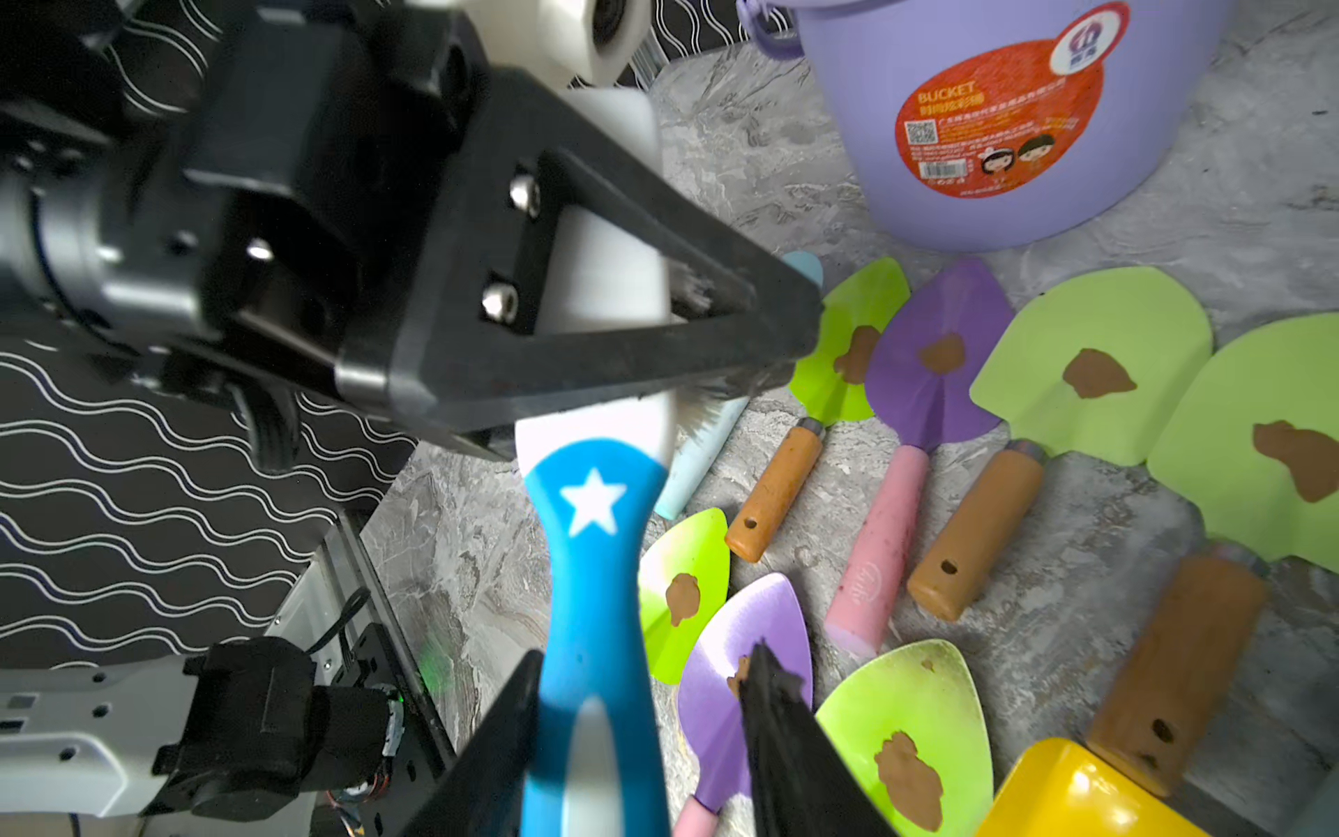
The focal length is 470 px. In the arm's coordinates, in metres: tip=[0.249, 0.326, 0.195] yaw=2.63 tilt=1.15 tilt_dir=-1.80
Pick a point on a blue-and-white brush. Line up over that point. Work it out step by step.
Blue-and-white brush: at (591, 542)
Going straight down, the gripper lands at: (673, 680)
Error right in the image ≈ -0.001 m
Error up in the image ≈ 0.018 m
Image right, in the arm's axes = (cos(yaw), sin(yaw)) = (cos(2.63), sin(2.63)) = (-0.872, 0.490)
Image up, in the arm's axes = (-sin(yaw), cos(yaw)) = (-0.490, -0.872)
Move = error right × image right + error up × image up = -0.001 × (-0.872, 0.490) + 0.018 × (-0.490, -0.872) = (-0.008, -0.016) m
Goal = tip + move = (0.249, 0.326) + (-0.008, -0.016) = (0.241, 0.310) m
Distance to move = √((-0.008)² + (-0.016)²) = 0.018 m
Lined up already (within 0.02 m)? 0.018 < 0.02, so yes
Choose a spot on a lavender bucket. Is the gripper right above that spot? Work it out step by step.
Lavender bucket: at (1016, 144)
Going straight down, the gripper lands at: (673, 680)
Error right in the image ≈ 0.135 m
Error up in the image ≈ 0.205 m
Image right, in the arm's axes = (cos(yaw), sin(yaw)) = (cos(2.63), sin(2.63)) = (-0.872, 0.490)
Image up, in the arm's axes = (-sin(yaw), cos(yaw)) = (-0.490, -0.872)
Move = error right × image right + error up × image up = 0.135 × (-0.872, 0.490) + 0.205 × (-0.490, -0.872) = (-0.218, -0.113) m
Goal = tip + move = (0.249, 0.326) + (-0.218, -0.113) = (0.031, 0.213) m
Distance to move = √((-0.218)² + (-0.113)²) = 0.246 m
Lined up (within 0.02 m)? 0.246 ≥ 0.02, so no
